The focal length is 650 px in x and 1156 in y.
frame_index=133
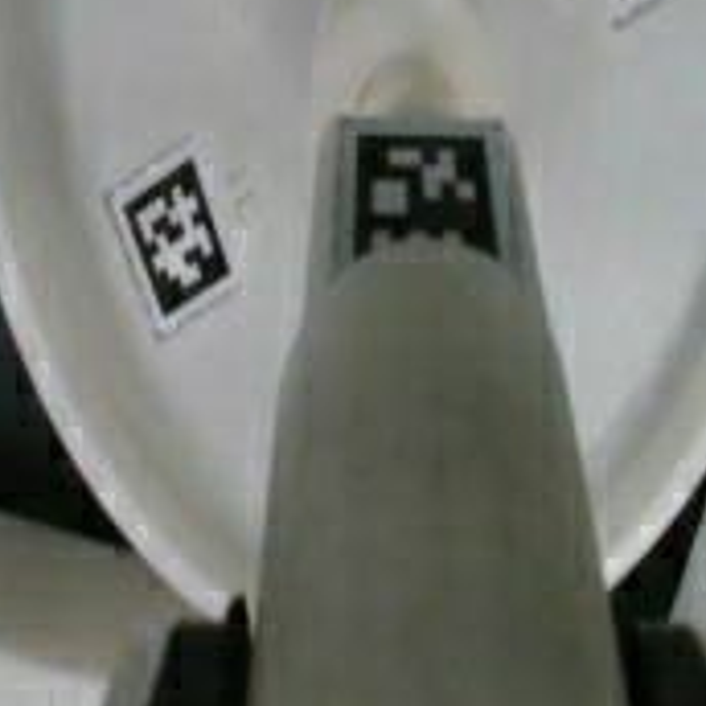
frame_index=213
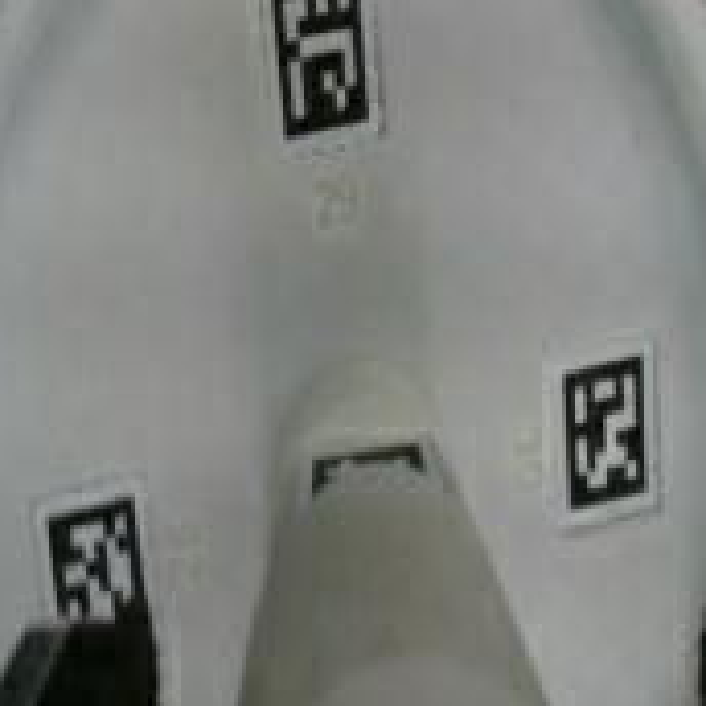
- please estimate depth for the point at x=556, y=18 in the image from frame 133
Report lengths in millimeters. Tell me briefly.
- I'd estimate 150 millimetres.
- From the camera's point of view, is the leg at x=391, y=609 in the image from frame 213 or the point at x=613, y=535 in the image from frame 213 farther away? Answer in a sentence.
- The more distant is the point at x=613, y=535 in the image from frame 213.
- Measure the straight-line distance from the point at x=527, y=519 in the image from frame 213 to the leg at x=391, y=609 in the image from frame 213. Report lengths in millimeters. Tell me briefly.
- roughly 104 millimetres
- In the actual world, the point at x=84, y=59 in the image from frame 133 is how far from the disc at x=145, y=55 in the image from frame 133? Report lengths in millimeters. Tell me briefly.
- Close to 13 millimetres.
